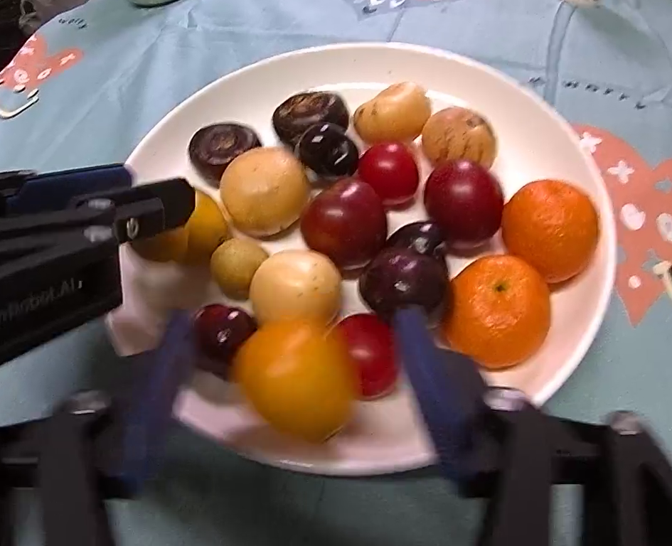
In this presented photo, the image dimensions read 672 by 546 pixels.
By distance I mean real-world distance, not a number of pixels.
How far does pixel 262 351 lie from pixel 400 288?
2.04 inches

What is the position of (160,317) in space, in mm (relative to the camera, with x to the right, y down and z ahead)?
(-81, 23, 192)

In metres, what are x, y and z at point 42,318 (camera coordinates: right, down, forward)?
(-0.054, 0.011, 0.069)

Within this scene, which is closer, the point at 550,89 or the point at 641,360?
the point at 641,360

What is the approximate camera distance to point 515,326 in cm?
15.2

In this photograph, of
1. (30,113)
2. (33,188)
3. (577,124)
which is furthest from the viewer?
(30,113)

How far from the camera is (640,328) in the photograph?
0.178 meters

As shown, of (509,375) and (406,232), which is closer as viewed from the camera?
(509,375)

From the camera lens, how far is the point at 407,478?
6.25 inches

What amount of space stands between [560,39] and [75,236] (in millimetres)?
398

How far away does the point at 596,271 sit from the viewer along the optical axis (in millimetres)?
166

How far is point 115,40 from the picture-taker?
0.384 meters

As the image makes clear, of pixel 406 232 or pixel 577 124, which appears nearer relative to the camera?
pixel 406 232

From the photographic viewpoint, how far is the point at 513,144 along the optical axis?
228 millimetres

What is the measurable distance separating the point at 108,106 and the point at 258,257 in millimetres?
235

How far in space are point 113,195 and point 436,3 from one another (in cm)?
38.1

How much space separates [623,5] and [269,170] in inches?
18.40

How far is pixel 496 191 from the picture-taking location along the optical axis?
0.599 ft

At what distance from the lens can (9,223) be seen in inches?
3.21

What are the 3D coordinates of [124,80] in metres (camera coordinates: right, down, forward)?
(-0.188, -0.167, 0.329)

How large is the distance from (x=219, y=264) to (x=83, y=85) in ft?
0.959

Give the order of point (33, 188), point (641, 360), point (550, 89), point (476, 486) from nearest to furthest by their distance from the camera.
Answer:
1. point (476, 486)
2. point (33, 188)
3. point (641, 360)
4. point (550, 89)

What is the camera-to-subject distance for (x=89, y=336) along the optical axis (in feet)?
0.656
